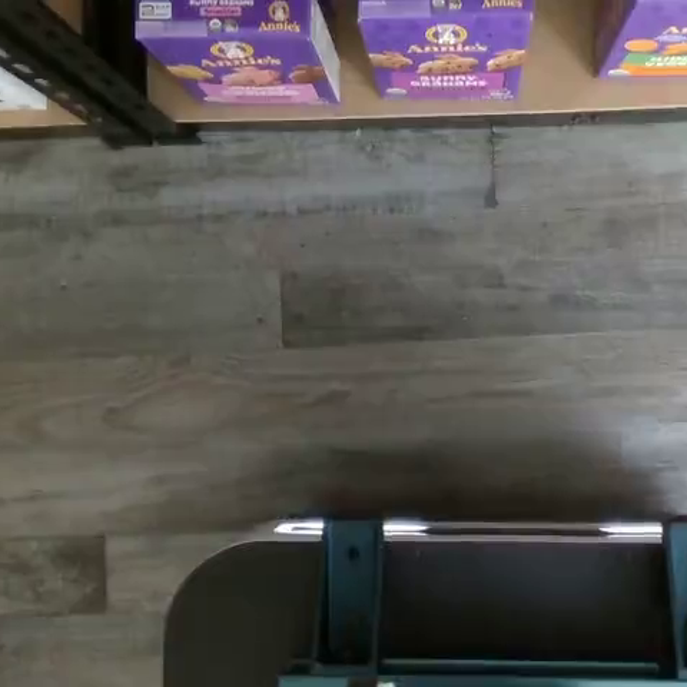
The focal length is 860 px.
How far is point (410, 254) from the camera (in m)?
0.944
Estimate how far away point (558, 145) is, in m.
0.946
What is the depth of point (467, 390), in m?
0.937
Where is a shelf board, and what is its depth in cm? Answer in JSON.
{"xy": [560, 85], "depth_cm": 87.9}
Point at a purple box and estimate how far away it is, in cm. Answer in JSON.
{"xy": [432, 49], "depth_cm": 73.6}
